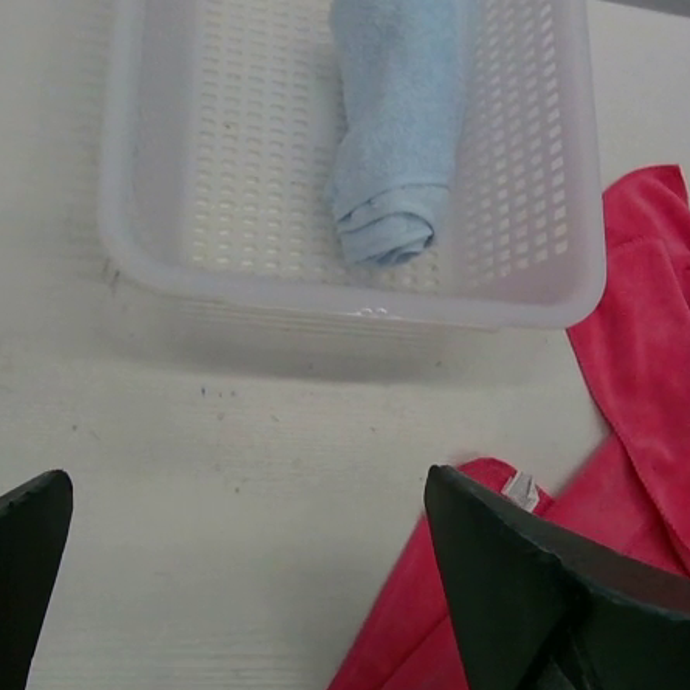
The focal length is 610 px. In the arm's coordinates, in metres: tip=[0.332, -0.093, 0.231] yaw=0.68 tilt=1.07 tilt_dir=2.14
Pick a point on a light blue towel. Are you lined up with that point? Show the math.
Light blue towel: pixel (405, 50)
Going straight down, the gripper lands at: (194, 496)
Error right in the image ≈ 0.106 m
Error up in the image ≈ 0.246 m
Image right, in the arm's axes = (cos(yaw), sin(yaw)) = (cos(0.68), sin(0.68)) = (0.778, 0.629)
Image up, in the arm's axes = (-sin(yaw), cos(yaw)) = (-0.629, 0.778)
Move = error right * image right + error up * image up = 0.106 * (0.778, 0.629) + 0.246 * (-0.629, 0.778) = (-0.072, 0.258) m
Goal = tip + move = (0.332, -0.093) + (-0.072, 0.258) = (0.260, 0.165) m
Length of the move = sqrt((-0.072)^2 + 0.258^2) = 0.268 m
Lined up (within 0.02 m)? 0.268 >= 0.02, so no
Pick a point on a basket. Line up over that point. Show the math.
Basket: pixel (227, 117)
Going straight down, the gripper lands at: (194, 496)
Error right in the image ≈ 0.014 m
Error up in the image ≈ 0.250 m
Image right, in the arm's axes = (cos(yaw), sin(yaw)) = (cos(0.68), sin(0.68)) = (0.778, 0.629)
Image up, in the arm's axes = (-sin(yaw), cos(yaw)) = (-0.629, 0.778)
Move = error right * image right + error up * image up = 0.014 * (0.778, 0.629) + 0.250 * (-0.629, 0.778) = (-0.146, 0.203) m
Goal = tip + move = (0.332, -0.093) + (-0.146, 0.203) = (0.186, 0.110) m
Length of the move = sqrt((-0.146)^2 + 0.203^2) = 0.250 m
Lined up before moving (within 0.02 m)? 0.250 >= 0.02, so no
